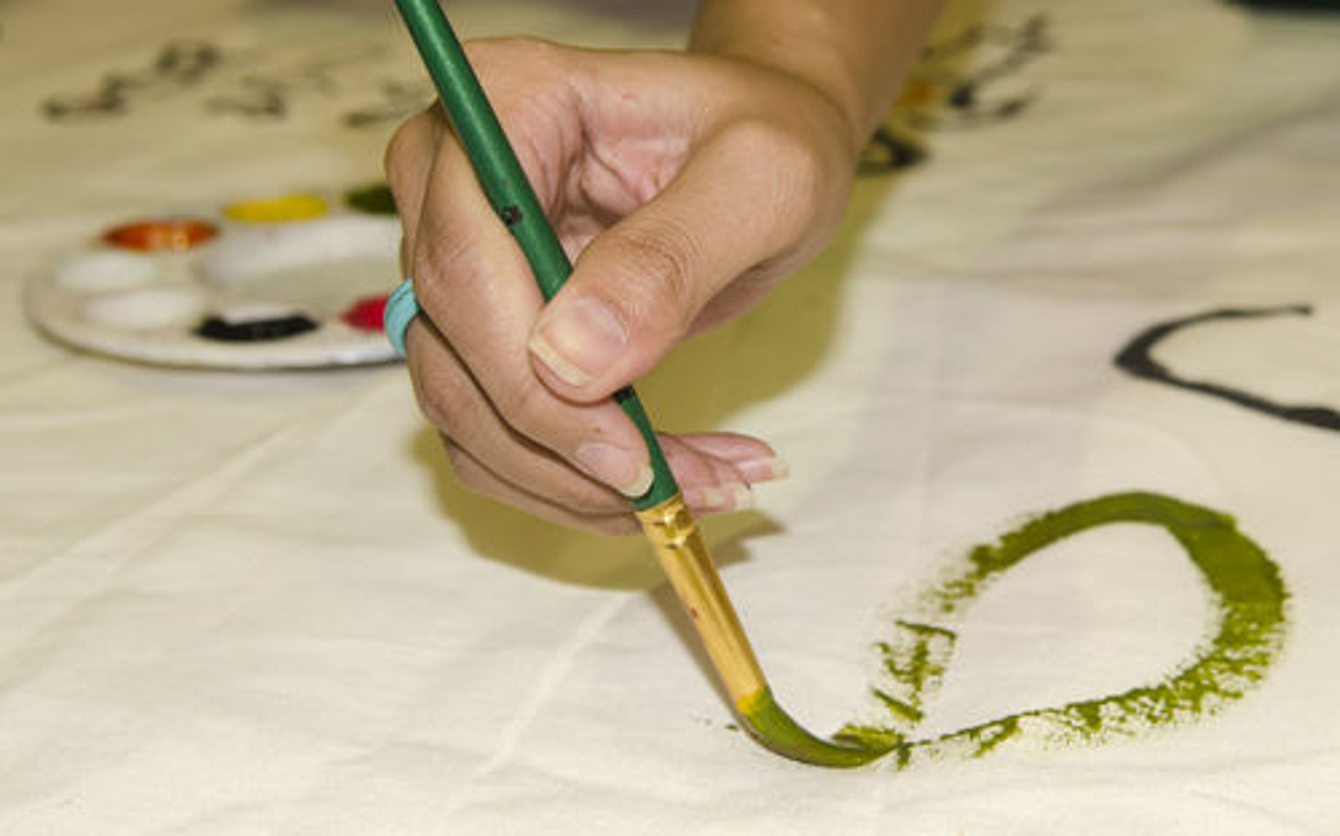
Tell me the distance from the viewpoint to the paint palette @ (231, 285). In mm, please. about 884 millimetres
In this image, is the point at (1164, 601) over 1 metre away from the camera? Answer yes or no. no
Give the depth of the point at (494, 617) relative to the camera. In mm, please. about 675 millimetres
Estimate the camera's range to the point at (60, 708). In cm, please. about 64.1 centimetres
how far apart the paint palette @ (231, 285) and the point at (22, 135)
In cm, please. about 30.2 centimetres
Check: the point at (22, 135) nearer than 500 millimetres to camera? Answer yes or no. no
